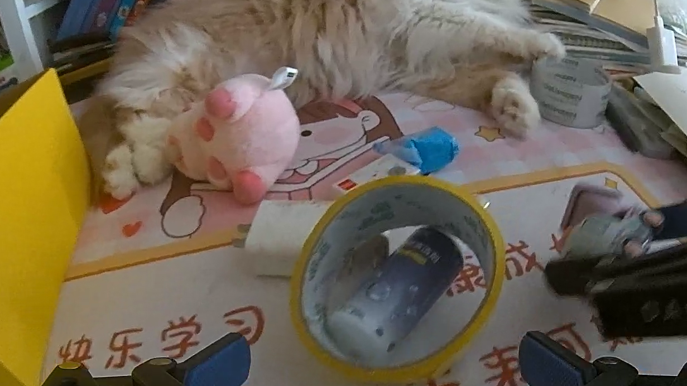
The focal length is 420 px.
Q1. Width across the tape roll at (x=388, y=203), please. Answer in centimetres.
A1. Best guess: 8cm.

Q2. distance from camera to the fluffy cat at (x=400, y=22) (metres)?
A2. About 0.35m from the camera.

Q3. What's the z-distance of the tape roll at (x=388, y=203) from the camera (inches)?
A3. Depth: 7in.

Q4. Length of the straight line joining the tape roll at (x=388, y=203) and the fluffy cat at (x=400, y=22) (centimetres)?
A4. I get 25cm.

